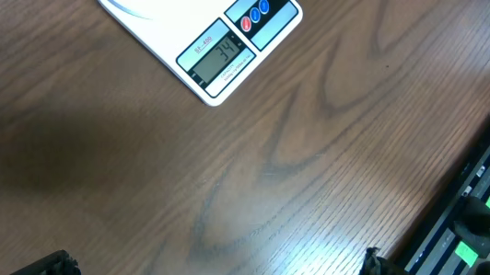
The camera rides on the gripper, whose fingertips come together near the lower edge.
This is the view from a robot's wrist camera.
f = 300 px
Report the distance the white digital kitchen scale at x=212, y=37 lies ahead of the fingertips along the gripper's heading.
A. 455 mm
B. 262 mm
B
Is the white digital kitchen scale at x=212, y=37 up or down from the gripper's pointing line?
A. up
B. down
A
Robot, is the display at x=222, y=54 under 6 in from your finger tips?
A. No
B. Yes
A
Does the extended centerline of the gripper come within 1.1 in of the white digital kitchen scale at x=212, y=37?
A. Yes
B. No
B
